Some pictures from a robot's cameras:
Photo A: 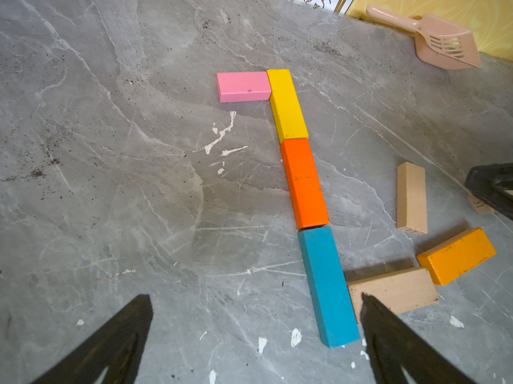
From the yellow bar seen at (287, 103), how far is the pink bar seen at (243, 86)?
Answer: Approximately 2 inches.
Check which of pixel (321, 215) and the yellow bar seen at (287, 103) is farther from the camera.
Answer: The yellow bar seen at (287, 103).
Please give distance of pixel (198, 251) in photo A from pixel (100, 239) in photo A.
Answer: Approximately 3 inches.
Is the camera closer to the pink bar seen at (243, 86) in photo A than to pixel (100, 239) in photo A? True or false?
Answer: False.
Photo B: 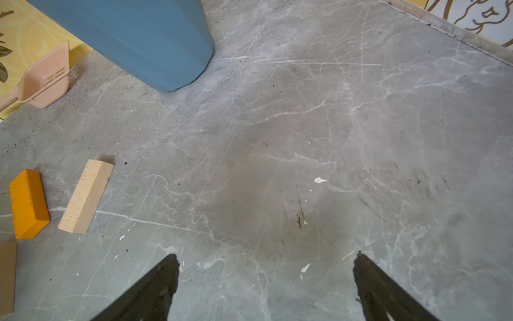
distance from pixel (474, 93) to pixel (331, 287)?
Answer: Approximately 8 inches.
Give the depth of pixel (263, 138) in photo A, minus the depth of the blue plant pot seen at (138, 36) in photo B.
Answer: 3 inches.
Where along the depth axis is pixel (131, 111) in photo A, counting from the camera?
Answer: Approximately 9 inches.
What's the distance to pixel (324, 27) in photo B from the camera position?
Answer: Approximately 9 inches.
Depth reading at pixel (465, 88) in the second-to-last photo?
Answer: Approximately 14 inches.
